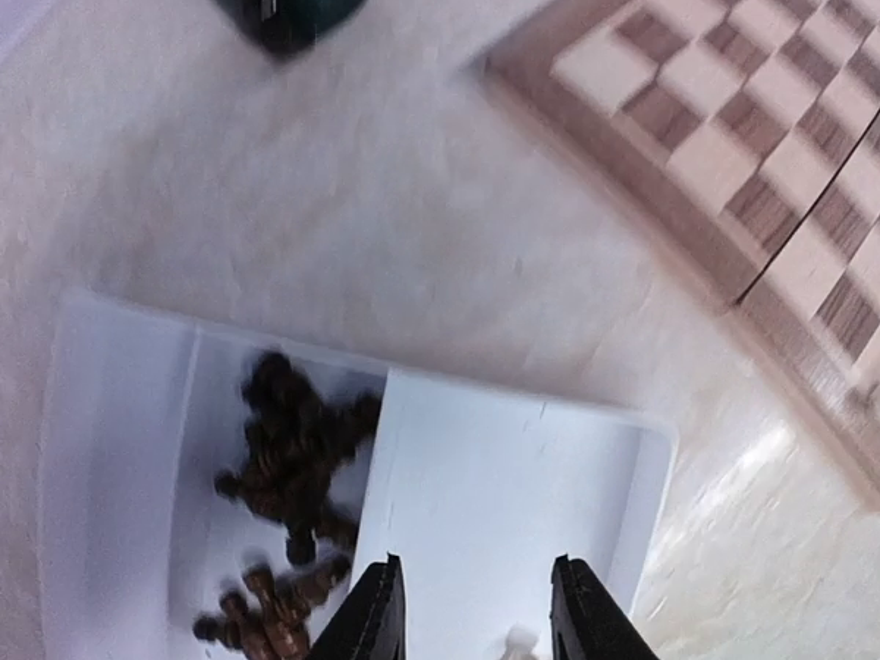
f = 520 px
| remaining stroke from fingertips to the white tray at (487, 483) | 4 inches. |
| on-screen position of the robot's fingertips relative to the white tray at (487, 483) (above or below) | Below. |
